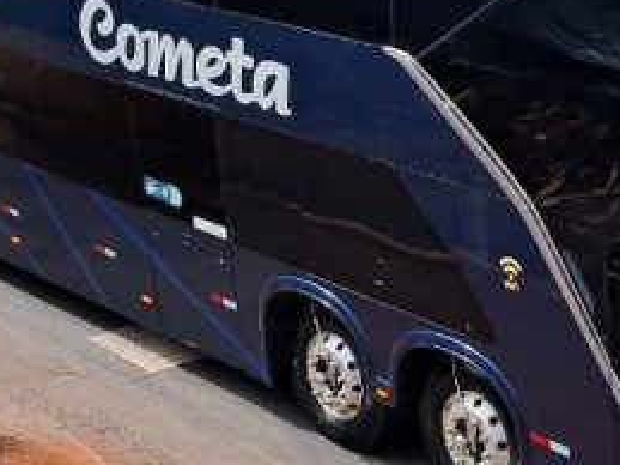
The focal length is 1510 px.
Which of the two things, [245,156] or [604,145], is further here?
[245,156]

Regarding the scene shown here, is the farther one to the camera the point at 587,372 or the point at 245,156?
the point at 245,156

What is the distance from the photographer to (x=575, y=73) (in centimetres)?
690

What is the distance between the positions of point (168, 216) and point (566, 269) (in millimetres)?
3563

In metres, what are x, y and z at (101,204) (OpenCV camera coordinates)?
(-1.44, -0.20, 10.62)

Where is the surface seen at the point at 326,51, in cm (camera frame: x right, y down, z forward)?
(9, -100, 832)

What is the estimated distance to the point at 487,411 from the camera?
8.11 m

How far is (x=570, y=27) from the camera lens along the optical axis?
22.6 ft

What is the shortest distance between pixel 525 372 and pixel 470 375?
2.01ft

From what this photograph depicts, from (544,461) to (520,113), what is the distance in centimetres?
183

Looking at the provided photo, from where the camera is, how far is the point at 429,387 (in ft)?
28.0

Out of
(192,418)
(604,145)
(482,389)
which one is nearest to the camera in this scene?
(604,145)

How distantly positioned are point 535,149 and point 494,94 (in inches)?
14.6

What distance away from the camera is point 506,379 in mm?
7776

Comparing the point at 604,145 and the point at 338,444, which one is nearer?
the point at 604,145

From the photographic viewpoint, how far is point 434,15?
762 cm

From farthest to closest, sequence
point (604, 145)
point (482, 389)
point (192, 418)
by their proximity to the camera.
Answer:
point (192, 418)
point (482, 389)
point (604, 145)

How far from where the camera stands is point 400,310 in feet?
27.3

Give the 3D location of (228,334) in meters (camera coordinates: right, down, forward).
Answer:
(-0.52, 0.65, 9.86)

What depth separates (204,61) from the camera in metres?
9.24

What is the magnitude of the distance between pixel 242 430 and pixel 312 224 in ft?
5.35

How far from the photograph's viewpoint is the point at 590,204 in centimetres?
695

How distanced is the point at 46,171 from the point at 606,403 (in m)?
5.29
